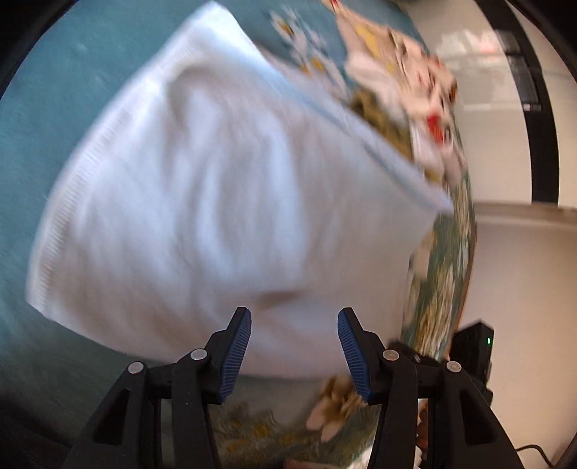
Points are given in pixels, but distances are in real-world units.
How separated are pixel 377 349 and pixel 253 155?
13.0 centimetres

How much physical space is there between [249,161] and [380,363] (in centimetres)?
13.2

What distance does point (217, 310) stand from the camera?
0.441ft

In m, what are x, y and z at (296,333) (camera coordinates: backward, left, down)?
(-0.175, -0.004, 0.067)

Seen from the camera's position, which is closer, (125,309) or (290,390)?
(125,309)

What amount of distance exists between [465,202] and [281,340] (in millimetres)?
1138

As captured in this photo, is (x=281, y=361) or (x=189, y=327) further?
(x=281, y=361)

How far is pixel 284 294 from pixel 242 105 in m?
0.139

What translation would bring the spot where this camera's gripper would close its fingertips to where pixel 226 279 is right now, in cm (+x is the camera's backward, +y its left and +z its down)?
(-0.6, 4.1, -1.8)

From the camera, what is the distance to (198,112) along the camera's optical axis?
10.9 centimetres

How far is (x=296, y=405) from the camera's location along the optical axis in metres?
0.191

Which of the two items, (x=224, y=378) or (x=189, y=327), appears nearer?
(x=224, y=378)

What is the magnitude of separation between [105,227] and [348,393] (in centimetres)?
31.8

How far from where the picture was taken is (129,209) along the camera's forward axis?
0.096 m

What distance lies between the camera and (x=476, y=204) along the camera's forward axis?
1196 millimetres

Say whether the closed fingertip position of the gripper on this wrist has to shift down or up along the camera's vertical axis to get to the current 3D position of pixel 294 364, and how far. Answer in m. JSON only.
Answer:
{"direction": "down", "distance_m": 0.063}

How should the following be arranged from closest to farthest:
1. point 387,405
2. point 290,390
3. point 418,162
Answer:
point 387,405 → point 290,390 → point 418,162

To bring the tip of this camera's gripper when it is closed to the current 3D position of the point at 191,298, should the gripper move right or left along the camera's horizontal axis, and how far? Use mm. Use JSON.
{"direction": "left", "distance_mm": 61}

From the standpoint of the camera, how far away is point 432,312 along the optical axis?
0.482 m

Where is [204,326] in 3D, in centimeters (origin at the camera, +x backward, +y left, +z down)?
(-12.9, 5.6, 4.7)

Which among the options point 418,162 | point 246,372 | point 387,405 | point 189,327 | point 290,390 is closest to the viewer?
point 387,405

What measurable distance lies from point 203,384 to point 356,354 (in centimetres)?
6.2

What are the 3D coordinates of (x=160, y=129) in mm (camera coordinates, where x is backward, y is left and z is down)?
(-98, 78, -73)

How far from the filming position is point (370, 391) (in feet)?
0.198

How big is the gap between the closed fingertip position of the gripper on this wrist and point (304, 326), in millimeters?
57

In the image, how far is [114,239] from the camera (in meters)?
0.092

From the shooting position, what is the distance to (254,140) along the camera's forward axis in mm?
130
